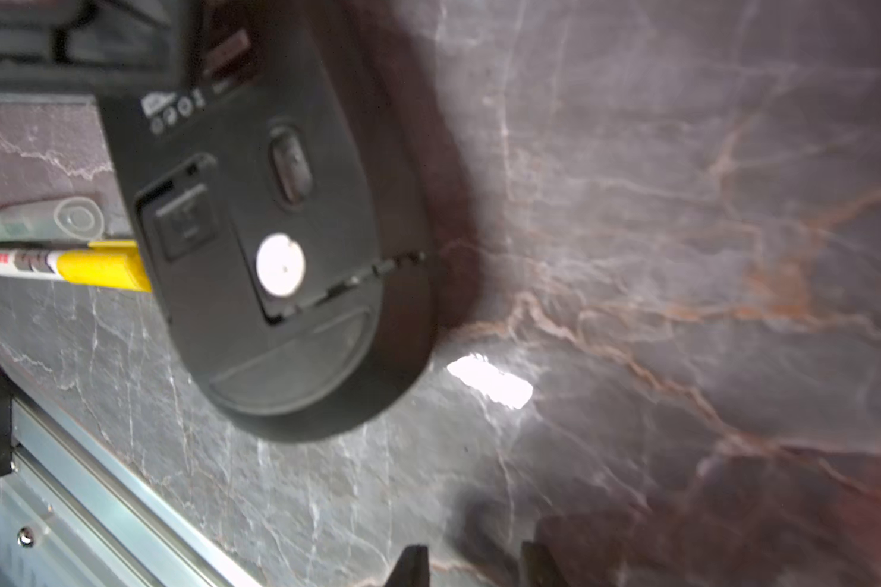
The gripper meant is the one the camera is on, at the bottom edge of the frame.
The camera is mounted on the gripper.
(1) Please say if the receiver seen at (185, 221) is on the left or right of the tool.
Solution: left
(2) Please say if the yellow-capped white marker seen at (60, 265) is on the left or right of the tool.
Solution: left
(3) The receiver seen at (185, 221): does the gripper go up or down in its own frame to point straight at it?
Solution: up
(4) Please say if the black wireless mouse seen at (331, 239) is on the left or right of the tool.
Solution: left
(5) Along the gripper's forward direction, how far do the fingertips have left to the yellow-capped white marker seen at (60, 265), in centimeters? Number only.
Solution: 6.7
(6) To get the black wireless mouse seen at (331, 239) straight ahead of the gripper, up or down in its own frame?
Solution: up
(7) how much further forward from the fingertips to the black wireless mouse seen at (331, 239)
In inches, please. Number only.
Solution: 0.3
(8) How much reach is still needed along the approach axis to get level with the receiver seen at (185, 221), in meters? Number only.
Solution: 0.018
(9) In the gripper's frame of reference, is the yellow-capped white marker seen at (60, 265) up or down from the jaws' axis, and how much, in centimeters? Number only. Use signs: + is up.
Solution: 4.8
